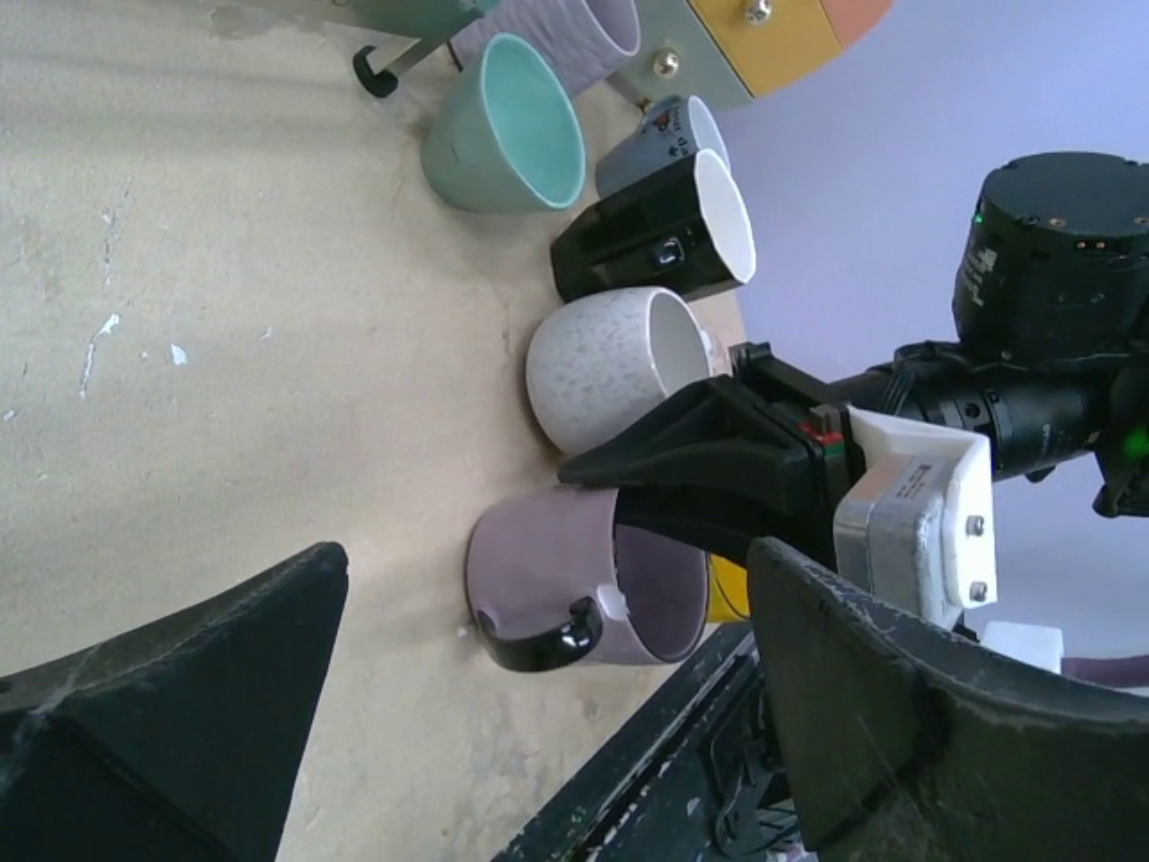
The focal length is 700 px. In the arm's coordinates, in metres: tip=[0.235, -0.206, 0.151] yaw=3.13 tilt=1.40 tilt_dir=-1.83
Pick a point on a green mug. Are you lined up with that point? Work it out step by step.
Green mug: pixel (525, 130)
Spot straight below the gripper: (192, 625)
Gap right in the image: about 0.100 m
Gap up in the image: about 0.287 m
Image right, in the arm's axes = (cos(yaw), sin(yaw)) = (cos(3.13), sin(3.13)) = (-1.000, 0.012)
Image up, in the arm's axes = (-sin(yaw), cos(yaw)) = (-0.012, -1.000)
Move = gap right * image right + gap up * image up = 0.100 * (-1.000, 0.012) + 0.287 * (-0.012, -1.000) = (-0.103, -0.286) m
Goal = tip + move = (0.235, -0.206) + (-0.103, -0.286) = (0.132, -0.492) m
Distance to move = sqrt((-0.103)^2 + (-0.286)^2) = 0.304 m
Lined up (within 0.02 m)? 0.304 >= 0.02, so no
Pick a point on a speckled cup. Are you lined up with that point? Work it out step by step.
Speckled cup: pixel (613, 354)
Spot straight below the gripper: (192, 625)
Gap right in the image: about 0.141 m
Gap up in the image: about 0.148 m
Image right, in the arm's axes = (cos(yaw), sin(yaw)) = (cos(3.13), sin(3.13)) = (-1.000, 0.012)
Image up, in the arm's axes = (-sin(yaw), cos(yaw)) = (-0.012, -1.000)
Move = gap right * image right + gap up * image up = 0.141 * (-1.000, 0.012) + 0.148 * (-0.012, -1.000) = (-0.143, -0.146) m
Goal = tip + move = (0.235, -0.206) + (-0.143, -0.146) = (0.092, -0.352) m
Distance to move = sqrt((-0.143)^2 + (-0.146)^2) = 0.204 m
Lined up (within 0.02 m)? 0.204 >= 0.02, so no
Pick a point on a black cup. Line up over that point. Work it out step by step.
Black cup: pixel (675, 232)
Spot straight below the gripper: (192, 625)
Gap right in the image: about 0.166 m
Gap up in the image: about 0.230 m
Image right, in the arm's axes = (cos(yaw), sin(yaw)) = (cos(3.13), sin(3.13)) = (-1.000, 0.012)
Image up, in the arm's axes = (-sin(yaw), cos(yaw)) = (-0.012, -1.000)
Move = gap right * image right + gap up * image up = 0.166 * (-1.000, 0.012) + 0.230 * (-0.012, -1.000) = (-0.169, -0.228) m
Goal = tip + move = (0.235, -0.206) + (-0.169, -0.228) = (0.066, -0.434) m
Distance to move = sqrt((-0.169)^2 + (-0.228)^2) = 0.284 m
Lined up to begin with (within 0.02 m)? 0.284 >= 0.02, so no
